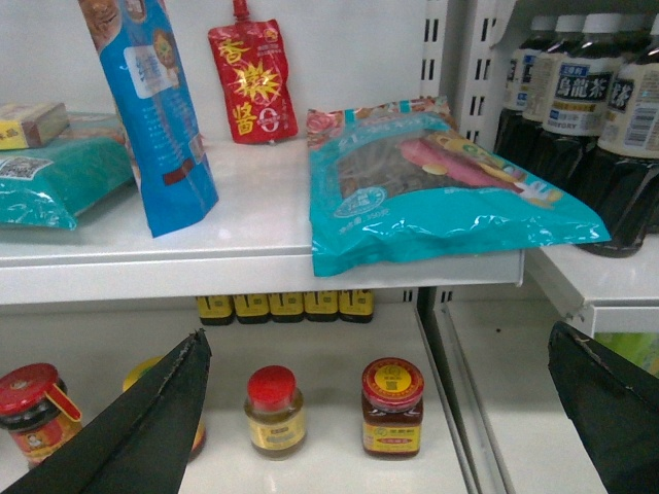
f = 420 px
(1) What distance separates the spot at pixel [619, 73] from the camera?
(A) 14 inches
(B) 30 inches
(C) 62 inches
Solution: (A)
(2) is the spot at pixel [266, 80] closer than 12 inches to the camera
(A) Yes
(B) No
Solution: (B)
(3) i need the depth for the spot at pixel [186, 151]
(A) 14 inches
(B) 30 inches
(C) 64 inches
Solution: (A)
